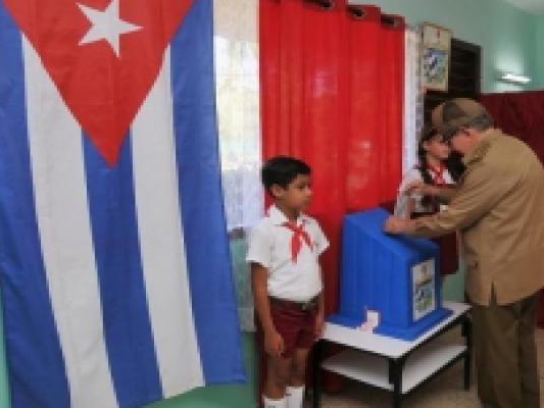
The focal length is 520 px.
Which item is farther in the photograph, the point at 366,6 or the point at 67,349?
the point at 366,6

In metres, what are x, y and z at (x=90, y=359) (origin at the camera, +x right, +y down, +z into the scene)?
(-0.57, 0.49, 1.62)

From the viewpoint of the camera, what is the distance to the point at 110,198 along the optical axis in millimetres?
1632

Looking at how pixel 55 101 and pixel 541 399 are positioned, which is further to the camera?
pixel 541 399

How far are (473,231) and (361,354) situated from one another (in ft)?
2.72

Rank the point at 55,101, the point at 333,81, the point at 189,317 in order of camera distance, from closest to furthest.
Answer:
the point at 55,101
the point at 189,317
the point at 333,81

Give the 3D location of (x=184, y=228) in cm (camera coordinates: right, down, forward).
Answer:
(-31, 9, 184)

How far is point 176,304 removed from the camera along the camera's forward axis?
1828mm

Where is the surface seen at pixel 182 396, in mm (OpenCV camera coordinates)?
(-345, 737, 1982)

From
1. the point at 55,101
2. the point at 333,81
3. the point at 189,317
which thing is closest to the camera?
the point at 55,101

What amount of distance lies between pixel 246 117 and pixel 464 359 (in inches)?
66.6

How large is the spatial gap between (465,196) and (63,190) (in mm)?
1486

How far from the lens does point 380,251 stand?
2301 mm

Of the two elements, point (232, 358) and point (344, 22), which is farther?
point (344, 22)

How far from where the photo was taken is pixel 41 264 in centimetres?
148

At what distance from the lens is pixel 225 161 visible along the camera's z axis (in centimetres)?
205

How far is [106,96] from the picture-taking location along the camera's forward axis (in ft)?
5.21

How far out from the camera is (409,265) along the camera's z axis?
2.24m

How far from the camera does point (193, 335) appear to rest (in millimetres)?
1886

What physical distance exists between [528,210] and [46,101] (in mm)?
1755

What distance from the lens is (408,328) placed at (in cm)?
223

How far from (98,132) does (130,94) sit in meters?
0.16

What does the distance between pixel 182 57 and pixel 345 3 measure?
101 cm
